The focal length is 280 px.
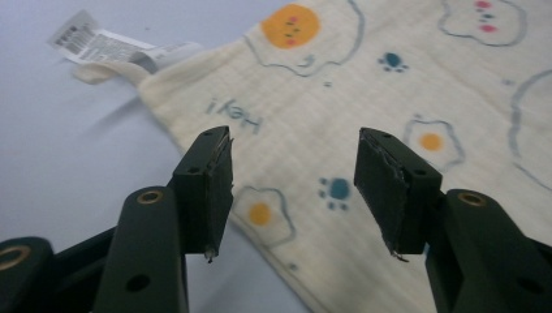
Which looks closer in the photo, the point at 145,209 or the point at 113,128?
the point at 145,209

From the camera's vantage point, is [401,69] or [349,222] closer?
[349,222]

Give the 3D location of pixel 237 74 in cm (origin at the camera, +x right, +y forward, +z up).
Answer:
(-2.2, 16.3, 4.7)

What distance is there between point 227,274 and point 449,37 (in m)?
0.18

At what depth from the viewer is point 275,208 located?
0.13 metres

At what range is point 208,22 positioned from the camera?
18.2 cm

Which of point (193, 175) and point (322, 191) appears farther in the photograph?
point (322, 191)

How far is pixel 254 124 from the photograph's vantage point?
14.9 cm

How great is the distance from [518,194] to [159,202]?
154 mm

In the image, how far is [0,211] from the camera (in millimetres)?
130

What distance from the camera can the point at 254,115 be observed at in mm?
151

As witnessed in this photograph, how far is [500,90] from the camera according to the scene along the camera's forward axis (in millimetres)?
155

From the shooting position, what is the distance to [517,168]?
13.5 cm

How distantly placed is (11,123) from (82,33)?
0.07 metres

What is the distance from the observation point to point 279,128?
0.15 metres

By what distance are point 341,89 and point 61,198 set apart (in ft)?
0.49

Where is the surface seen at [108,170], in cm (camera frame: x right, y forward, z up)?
(-8.3, 13.9, -0.7)
